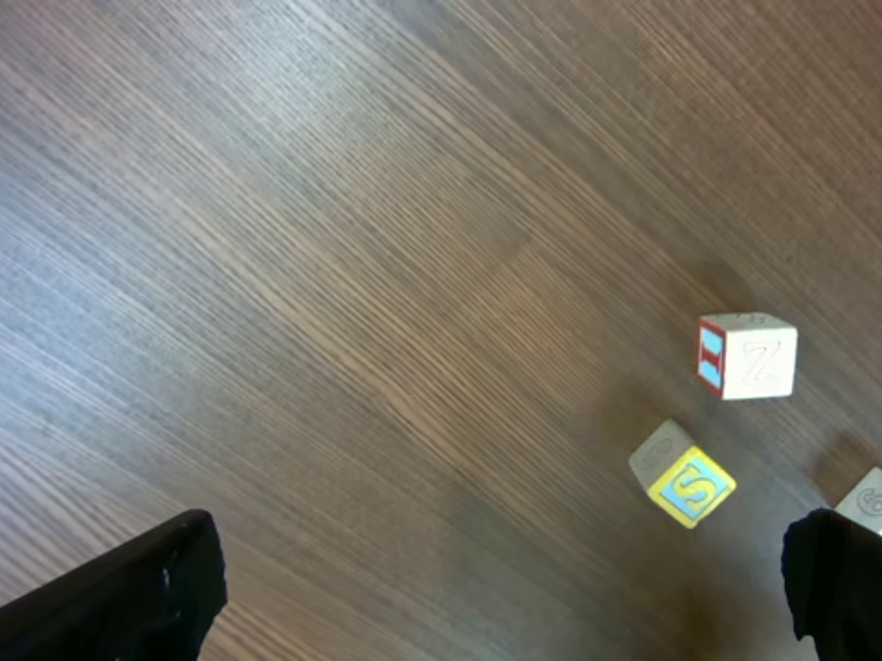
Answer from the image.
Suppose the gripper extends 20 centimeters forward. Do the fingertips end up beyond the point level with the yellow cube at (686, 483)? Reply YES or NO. YES
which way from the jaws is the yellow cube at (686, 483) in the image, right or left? right
